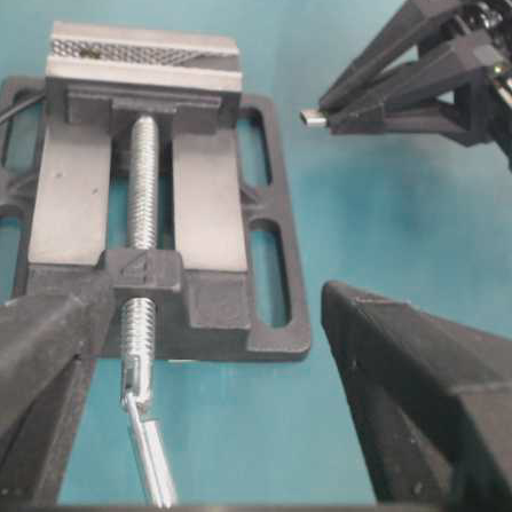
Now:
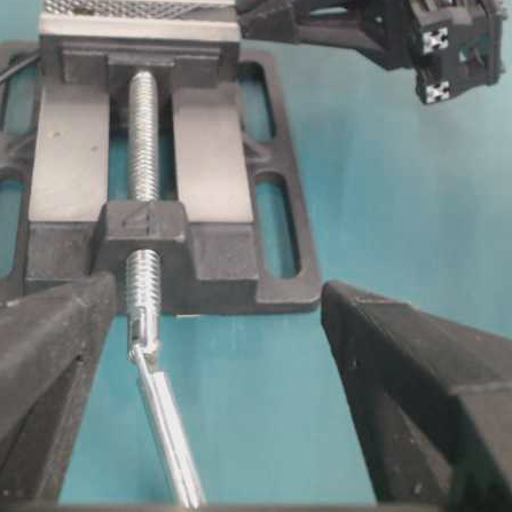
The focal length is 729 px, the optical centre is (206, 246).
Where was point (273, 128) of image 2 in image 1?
[269, 174]
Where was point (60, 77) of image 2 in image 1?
[64, 117]
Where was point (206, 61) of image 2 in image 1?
[207, 109]
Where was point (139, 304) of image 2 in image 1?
[133, 352]
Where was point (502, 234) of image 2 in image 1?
[489, 288]
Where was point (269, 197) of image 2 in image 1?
[262, 243]
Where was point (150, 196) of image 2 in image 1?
[148, 243]
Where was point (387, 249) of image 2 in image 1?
hidden
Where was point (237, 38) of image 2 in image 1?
[239, 87]
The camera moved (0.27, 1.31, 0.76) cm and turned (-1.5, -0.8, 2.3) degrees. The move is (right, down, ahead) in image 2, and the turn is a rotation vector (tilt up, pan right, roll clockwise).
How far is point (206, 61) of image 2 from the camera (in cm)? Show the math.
Same point in image 1: (207, 109)
Lens distortion: small
Corrected for the turn = (207, 109) rotated by (1.5, 0.8, -2.3) degrees = (211, 89)
Parallax in y = 89 - 61 = 28 px
Pixels from centre = 89 - 246 = -157 px
Depth = (focal length · move down - pixels from centre · move ahead) / parallax = (729 · 1.31 - (-157) · 0.76) / 28 = (954.99 - (-119.32)) / 28 = 1074.31 / 28 = 38.4 cm
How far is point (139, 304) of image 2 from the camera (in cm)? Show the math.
Same point in image 1: (133, 352)
Lens distortion: small
Corrected for the turn = (133, 352) rotated by (1.5, 0.8, -2.3) degrees = (147, 335)
Parallax in y = 335 - 304 = 31 px
Pixels from centre = 335 - 246 = 89 px
Depth = (focal length · move down - pixels from centre · move ahead) / parallax = (729 · 1.31 - 89 · 0.76) / 31 = (954.99 - 67.64) / 31 = 887.35 / 31 = 28.6 cm
